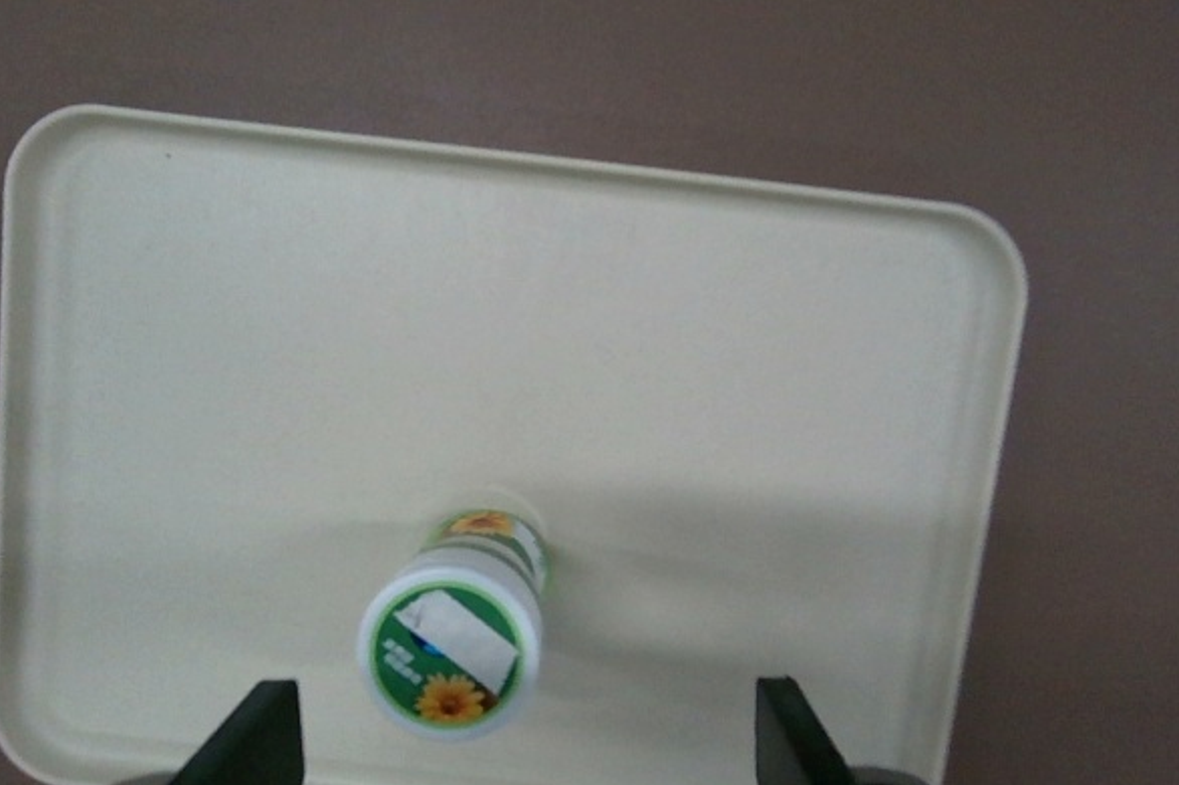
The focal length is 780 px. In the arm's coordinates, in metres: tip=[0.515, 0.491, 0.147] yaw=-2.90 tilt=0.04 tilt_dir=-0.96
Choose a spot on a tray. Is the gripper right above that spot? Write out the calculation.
Tray: pixel (286, 345)
Spot straight below the gripper: (564, 519)
Gap right in the picture ~ -0.106 m
Gap up in the picture ~ 0.071 m
Picture right, in the arm's axes = (cos(yaw), sin(yaw)) = (cos(-2.90), sin(-2.90)) = (-0.971, -0.239)
Picture up, in the arm's axes = (-sin(yaw), cos(yaw)) = (0.239, -0.971)
Move = gap right * picture right + gap up * picture up = -0.106 * (-0.971, -0.239) + 0.071 * (0.239, -0.971) = (0.120, -0.044) m
Target = tip + move = (0.515, 0.491) + (0.120, -0.044) = (0.635, 0.447) m
Length of the move = sqrt(0.120**2 + (-0.044)**2) = 0.128 m
Lined up (within 0.02 m)? 0.128 >= 0.02, so no
